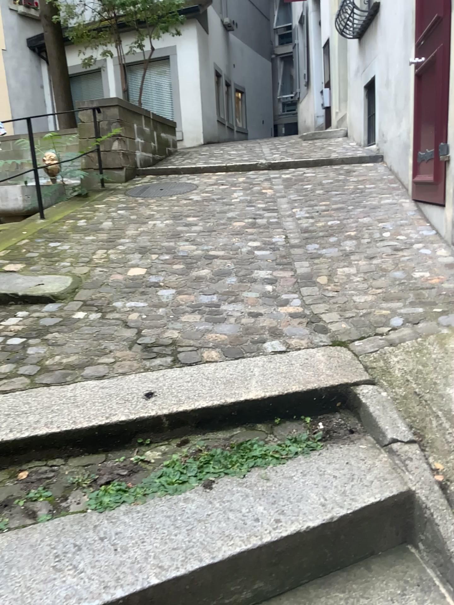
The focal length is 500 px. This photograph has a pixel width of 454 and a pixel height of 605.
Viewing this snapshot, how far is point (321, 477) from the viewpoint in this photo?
4.63ft

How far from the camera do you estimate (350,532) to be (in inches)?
51.5

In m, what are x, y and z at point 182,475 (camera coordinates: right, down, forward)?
(-0.13, 0.51, 1.44)

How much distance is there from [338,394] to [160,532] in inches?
33.3

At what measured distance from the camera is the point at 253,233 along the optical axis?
3475mm

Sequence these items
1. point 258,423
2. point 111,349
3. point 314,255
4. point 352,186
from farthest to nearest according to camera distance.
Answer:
point 352,186 → point 314,255 → point 111,349 → point 258,423

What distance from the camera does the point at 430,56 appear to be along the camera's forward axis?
126 inches

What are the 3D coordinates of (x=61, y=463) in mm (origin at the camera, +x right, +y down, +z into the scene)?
(-498, 507, 1519)

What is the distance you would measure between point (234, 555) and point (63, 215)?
363cm

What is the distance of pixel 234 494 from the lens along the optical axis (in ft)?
4.42

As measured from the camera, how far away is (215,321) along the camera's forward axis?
2309mm

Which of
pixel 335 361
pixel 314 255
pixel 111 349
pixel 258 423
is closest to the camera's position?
pixel 258 423

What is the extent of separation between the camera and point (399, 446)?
4.89ft

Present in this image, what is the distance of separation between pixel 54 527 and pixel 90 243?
8.13 feet

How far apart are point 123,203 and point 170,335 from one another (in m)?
2.64

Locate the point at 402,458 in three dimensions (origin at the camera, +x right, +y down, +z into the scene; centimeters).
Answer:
(51, 47, 145)

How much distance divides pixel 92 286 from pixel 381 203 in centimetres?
229

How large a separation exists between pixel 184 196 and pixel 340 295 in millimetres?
2503

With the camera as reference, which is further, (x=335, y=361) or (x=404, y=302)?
(x=404, y=302)

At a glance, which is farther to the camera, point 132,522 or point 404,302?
point 404,302

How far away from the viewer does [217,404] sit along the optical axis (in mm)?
1683

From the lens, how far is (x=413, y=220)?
3379 millimetres

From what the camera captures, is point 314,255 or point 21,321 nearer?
point 21,321
